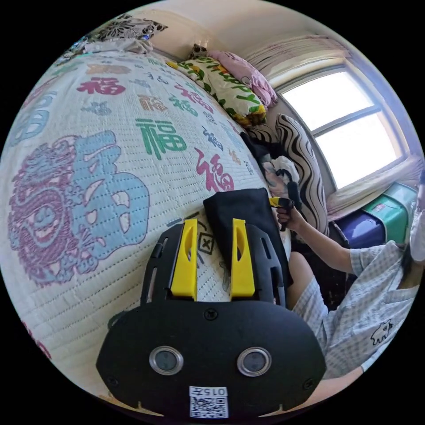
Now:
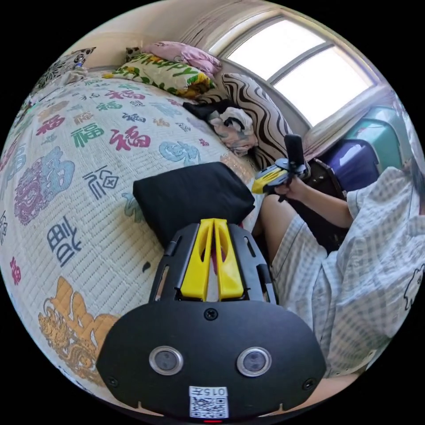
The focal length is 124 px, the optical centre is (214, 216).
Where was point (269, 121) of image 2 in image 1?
[312, 182]
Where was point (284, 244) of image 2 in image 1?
[301, 301]
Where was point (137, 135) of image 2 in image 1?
[221, 169]
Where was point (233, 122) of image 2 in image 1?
[285, 174]
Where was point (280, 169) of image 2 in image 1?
moved
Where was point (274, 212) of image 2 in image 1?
[297, 271]
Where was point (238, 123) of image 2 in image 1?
[288, 177]
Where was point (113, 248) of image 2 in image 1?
hidden
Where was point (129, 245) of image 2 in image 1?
hidden
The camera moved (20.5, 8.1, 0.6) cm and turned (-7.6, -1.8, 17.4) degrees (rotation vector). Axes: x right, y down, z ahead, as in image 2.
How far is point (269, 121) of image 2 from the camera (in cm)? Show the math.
In image 1: (312, 182)
Lens distortion: too large to triangulate
Depth by eye ≈ 53.8 cm
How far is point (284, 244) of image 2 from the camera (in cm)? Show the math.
In image 1: (301, 301)
Lens distortion: too large to triangulate
Depth by eye ≈ 37.7 cm
